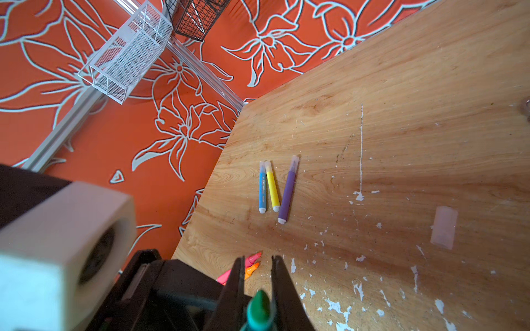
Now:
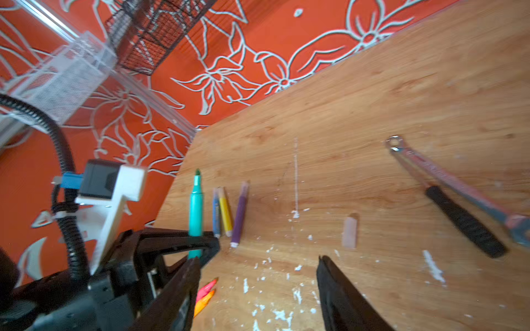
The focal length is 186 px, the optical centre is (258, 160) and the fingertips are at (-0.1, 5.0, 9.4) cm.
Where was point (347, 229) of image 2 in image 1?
[440, 222]
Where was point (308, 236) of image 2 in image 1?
[376, 224]
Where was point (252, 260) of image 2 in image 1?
[301, 240]
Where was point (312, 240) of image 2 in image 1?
[383, 229]
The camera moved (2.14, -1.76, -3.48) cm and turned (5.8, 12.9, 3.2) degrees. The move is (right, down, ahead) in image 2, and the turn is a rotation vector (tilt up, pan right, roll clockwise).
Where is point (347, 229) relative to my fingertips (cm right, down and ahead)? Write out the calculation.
In image 1: (440, 222)
Lens distortion: small
With the camera's turn undone = (440, 222) rotated by (-5.8, -12.9, -3.2) degrees = (379, 223)
Disparity in x = 379 - 347 = 32 px
Pixels from centre = 379 - 258 = 121 px
Depth = (focal length * move right - pixels from centre * move ahead) / disparity = (186 * 2.14 - 121 * (-3.48)) / 32 = (398.04 - (-421.08)) / 32 = 819.12 / 32 = 25.6 cm
Right of the camera ≈ 12.2 cm
Down from the camera ≈ 9.0 cm
From the fingertips = (right, down, depth) - fingertips = (12.2, 9.0, 25.6) - (-0.1, 5.0, 9.4) = (12.3, 4.0, 16.2) cm
Is that point where the fingertips would close? no
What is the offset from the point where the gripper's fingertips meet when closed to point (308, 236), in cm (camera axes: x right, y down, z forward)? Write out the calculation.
In image 1: (376, 224)
Lens distortion: small
With the camera's turn undone = (376, 224) rotated by (-5.8, -12.9, -3.2) degrees = (330, 232)
Disparity in x = 330 - 308 = 22 px
Pixels from centre = 330 - 258 = 72 px
Depth = (focal length * move right - pixels from centre * move ahead) / disparity = (186 * 2.14 - 72 * (-3.48)) / 22 = (398.04 - (-250.56)) / 22 = 648.6 / 22 = 29.5 cm
Right of the camera ≈ 7.9 cm
Down from the camera ≈ 11.4 cm
From the fingertips = (right, down, depth) - fingertips = (7.9, 11.4, 29.5) - (-0.1, 5.0, 9.4) = (8.0, 6.4, 20.1) cm
Is that point where the fingertips would close? no
